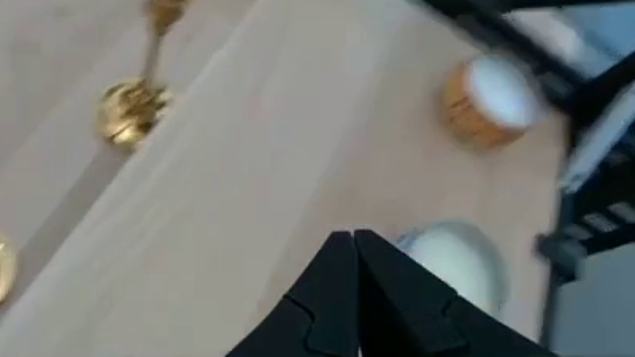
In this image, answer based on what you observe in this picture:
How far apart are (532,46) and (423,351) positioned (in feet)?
2.216

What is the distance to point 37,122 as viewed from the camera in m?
0.383

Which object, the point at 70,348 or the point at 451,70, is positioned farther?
the point at 451,70

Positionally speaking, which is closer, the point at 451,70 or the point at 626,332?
the point at 451,70

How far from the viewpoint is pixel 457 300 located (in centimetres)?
7.4

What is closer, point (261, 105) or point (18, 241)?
point (261, 105)

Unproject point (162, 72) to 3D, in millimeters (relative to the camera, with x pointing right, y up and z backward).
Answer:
(-137, 94, -446)

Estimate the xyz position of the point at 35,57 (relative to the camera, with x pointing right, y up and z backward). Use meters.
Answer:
(-0.229, 0.098, -0.403)

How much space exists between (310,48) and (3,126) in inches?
9.36

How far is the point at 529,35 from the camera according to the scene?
2.180 ft

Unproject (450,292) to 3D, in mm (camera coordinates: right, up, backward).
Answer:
(19, -17, -77)

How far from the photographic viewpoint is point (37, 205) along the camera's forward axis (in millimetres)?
360

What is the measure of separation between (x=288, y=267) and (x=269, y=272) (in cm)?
1.1

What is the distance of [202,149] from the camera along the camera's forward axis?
0.268m

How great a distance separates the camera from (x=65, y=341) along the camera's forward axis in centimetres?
20.7

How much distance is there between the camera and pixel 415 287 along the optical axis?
7.8 centimetres

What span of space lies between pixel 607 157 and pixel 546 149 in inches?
5.18

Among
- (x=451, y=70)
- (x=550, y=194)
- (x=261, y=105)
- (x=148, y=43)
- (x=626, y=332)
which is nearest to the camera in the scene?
(x=261, y=105)

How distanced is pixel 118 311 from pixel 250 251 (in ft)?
0.220

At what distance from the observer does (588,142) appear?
0.601 m

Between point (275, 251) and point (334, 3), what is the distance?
18.5 cm

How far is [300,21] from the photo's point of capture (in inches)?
13.09

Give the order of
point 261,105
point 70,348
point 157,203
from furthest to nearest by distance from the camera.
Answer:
point 261,105 → point 157,203 → point 70,348
